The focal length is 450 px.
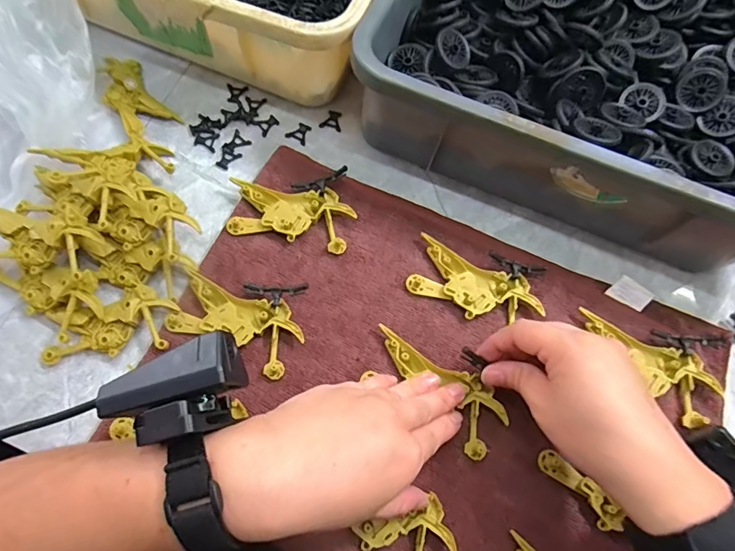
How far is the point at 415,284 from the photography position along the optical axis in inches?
14.37

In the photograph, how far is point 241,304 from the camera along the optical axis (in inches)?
13.38

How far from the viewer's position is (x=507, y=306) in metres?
0.37

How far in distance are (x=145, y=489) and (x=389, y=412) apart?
0.430ft

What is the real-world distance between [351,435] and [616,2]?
0.45 m

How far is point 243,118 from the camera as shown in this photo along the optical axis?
0.41 metres

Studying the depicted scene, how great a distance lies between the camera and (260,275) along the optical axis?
35.6cm

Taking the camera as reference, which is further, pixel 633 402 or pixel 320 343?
pixel 320 343

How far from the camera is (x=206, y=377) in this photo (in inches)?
8.32

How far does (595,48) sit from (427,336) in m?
0.31

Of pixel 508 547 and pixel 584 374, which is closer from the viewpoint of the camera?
pixel 584 374

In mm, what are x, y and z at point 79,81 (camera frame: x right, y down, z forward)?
(-239, -161, 354)

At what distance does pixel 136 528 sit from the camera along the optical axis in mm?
200

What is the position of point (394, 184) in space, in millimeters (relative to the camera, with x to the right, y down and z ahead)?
(23, -81, 407)

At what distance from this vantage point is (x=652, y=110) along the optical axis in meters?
0.42

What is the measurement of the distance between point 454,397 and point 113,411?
0.22 metres

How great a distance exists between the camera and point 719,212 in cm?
32.1

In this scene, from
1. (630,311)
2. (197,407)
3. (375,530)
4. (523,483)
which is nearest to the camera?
(197,407)

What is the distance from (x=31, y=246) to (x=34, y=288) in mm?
33

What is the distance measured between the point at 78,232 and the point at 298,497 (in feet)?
0.82

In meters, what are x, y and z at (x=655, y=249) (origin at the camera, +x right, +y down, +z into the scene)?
(0.237, -0.022, 0.402)

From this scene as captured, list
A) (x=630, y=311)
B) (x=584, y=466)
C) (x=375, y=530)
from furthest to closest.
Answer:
(x=630, y=311) > (x=375, y=530) > (x=584, y=466)

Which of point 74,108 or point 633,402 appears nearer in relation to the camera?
point 633,402
